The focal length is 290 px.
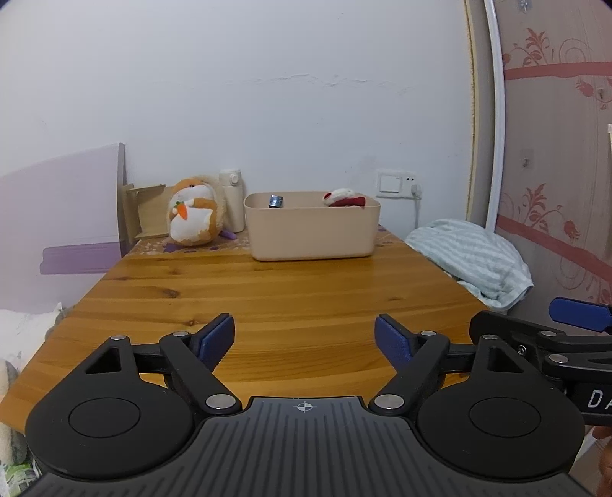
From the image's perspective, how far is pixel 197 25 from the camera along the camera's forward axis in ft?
2.01

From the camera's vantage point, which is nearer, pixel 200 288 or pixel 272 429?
pixel 272 429

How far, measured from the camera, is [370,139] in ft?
2.70

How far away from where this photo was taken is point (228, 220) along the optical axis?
781 mm

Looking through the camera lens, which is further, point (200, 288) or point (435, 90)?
point (435, 90)

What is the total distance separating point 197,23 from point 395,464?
3.222ft

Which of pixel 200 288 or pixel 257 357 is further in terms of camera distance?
pixel 200 288

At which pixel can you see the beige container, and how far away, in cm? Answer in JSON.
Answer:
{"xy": [312, 233], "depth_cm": 57.8}

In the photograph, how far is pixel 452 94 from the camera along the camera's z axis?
79.5 centimetres

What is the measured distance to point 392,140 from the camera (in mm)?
832

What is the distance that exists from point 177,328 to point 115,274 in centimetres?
28.2

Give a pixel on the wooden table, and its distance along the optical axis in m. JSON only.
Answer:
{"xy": [291, 298], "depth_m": 0.464}

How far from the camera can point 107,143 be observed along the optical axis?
0.69 meters

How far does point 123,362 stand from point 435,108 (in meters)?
1.03

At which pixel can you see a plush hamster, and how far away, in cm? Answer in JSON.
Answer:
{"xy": [193, 216], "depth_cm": 64.0}

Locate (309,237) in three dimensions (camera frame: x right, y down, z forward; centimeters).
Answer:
(0.9, -2.6, 58.1)

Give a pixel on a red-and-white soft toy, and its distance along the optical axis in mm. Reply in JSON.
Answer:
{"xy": [344, 199], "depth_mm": 591}

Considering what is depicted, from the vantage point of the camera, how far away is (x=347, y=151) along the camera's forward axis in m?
0.83

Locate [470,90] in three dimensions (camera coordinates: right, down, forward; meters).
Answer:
(0.607, -0.587, 0.794)

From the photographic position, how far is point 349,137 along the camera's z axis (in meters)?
0.81

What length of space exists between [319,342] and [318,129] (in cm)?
64.4
